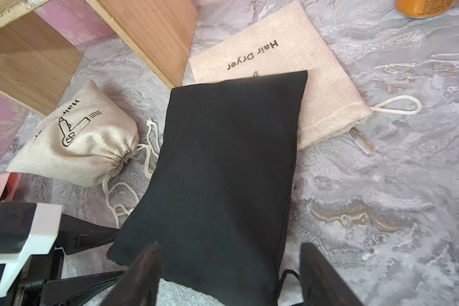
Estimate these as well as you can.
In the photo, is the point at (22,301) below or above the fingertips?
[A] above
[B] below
B
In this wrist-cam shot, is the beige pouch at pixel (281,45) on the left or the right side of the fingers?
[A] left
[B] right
B
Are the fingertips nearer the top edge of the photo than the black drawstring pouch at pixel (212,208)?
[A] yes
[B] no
B
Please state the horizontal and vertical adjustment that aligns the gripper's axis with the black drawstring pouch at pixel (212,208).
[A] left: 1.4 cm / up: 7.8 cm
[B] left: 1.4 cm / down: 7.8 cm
B
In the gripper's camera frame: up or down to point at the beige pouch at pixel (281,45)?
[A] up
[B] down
A
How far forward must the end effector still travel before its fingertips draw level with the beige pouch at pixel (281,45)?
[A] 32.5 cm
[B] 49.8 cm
A
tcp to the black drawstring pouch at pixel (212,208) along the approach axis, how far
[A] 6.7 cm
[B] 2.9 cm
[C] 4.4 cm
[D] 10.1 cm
D
